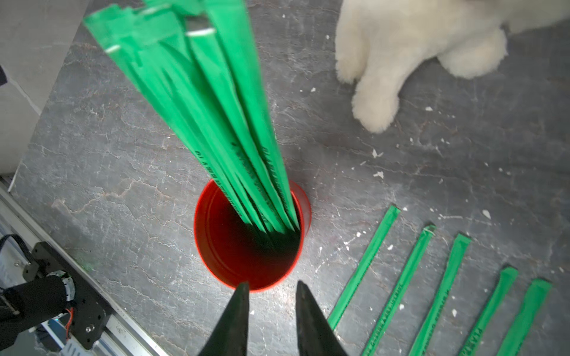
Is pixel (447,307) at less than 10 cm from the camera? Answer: No.
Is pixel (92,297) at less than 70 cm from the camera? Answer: Yes.
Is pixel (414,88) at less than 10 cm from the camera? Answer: No.
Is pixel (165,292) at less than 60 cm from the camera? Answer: Yes.
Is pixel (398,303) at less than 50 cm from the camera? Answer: Yes.
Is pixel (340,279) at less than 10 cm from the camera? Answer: No.
